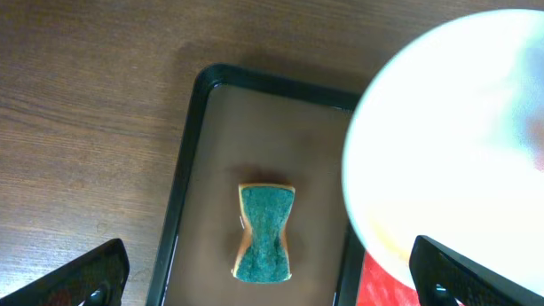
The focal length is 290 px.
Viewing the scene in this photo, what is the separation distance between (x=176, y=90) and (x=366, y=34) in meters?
0.221

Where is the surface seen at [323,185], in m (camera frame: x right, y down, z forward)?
(0.055, 0.035, 0.306)

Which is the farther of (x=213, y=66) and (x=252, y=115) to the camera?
(x=252, y=115)

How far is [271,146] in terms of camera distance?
30.5 cm

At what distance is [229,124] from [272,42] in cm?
10.4

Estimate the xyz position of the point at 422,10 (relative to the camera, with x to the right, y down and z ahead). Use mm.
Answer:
(178, -168, 335)

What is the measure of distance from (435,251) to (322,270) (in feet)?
0.775

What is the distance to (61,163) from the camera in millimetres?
289

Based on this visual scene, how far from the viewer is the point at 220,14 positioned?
314 mm

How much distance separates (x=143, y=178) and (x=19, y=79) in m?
0.163

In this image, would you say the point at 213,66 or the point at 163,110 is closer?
the point at 213,66

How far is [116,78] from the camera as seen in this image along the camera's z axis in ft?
0.984

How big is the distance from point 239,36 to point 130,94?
13.1 centimetres

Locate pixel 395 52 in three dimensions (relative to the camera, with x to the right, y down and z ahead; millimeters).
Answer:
(141, -115, 328)

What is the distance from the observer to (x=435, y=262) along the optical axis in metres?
0.082

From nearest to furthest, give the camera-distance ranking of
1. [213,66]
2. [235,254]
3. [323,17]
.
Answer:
[213,66], [235,254], [323,17]

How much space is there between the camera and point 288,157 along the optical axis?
0.306 meters

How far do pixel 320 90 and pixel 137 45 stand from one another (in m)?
0.200

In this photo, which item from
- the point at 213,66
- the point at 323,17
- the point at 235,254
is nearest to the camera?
the point at 213,66

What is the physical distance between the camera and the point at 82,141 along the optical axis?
292mm

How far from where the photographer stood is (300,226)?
30.1cm

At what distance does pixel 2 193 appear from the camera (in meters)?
0.282
